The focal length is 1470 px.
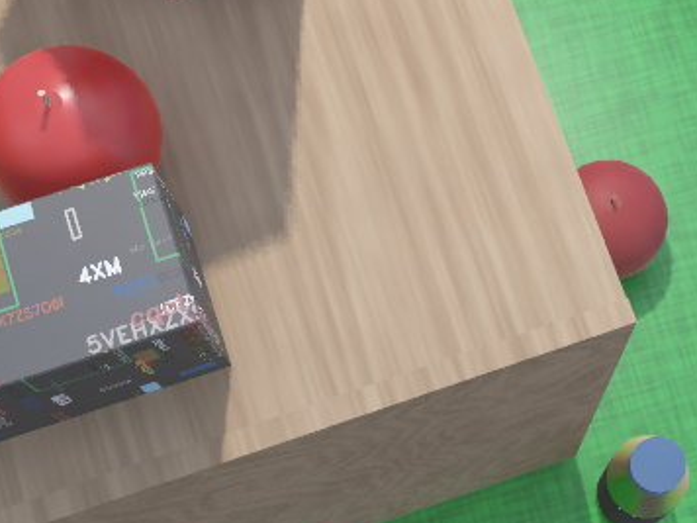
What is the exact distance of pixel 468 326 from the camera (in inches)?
23.07

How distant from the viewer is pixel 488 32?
0.62 meters

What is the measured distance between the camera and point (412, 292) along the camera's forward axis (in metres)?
0.59

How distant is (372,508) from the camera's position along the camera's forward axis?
2.733 feet

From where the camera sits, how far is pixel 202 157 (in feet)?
2.02

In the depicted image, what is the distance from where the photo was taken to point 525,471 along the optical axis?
899mm

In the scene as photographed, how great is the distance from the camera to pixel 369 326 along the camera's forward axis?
589 millimetres

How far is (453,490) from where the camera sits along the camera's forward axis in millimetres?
874

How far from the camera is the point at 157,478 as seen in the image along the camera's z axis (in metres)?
0.58
